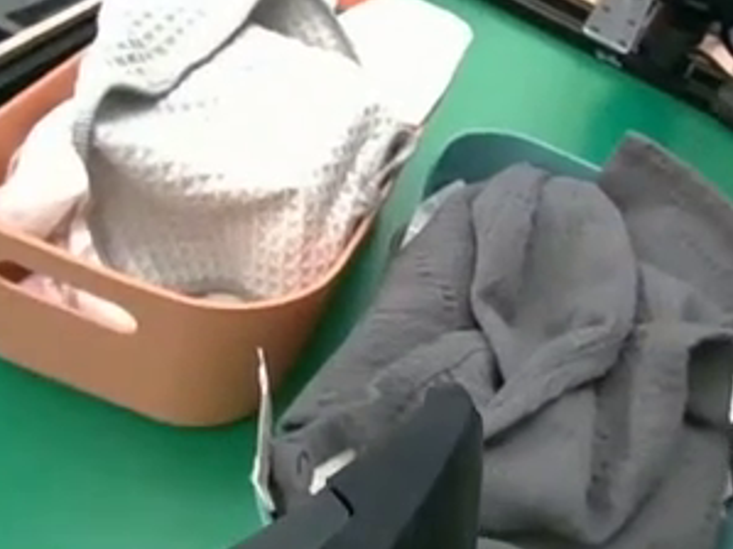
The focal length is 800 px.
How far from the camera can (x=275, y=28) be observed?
1.391 ft

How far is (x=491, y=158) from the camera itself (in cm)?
42.0

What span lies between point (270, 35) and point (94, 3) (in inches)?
9.90

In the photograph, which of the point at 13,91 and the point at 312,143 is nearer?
the point at 312,143

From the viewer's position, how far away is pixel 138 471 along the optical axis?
0.390 meters

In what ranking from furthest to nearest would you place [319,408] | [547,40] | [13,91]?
1. [547,40]
2. [13,91]
3. [319,408]

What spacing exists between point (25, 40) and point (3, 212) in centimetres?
22.1

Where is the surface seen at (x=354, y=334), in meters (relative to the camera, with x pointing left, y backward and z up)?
(0.003, -0.329, -0.024)

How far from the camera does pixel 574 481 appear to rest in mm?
270

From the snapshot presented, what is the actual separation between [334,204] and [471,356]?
96 mm

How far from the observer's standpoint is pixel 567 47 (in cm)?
75.9

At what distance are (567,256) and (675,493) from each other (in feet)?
0.393

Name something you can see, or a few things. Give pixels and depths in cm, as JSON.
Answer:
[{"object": "grey towels", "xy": [596, 332], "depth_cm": 31.2}]

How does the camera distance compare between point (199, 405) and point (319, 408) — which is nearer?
point (319, 408)

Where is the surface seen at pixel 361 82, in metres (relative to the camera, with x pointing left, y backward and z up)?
(0.001, -0.403, 0.095)

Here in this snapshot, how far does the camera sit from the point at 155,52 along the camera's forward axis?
36.8 centimetres

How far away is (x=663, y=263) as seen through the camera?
1.184ft

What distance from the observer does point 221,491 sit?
39.0 centimetres
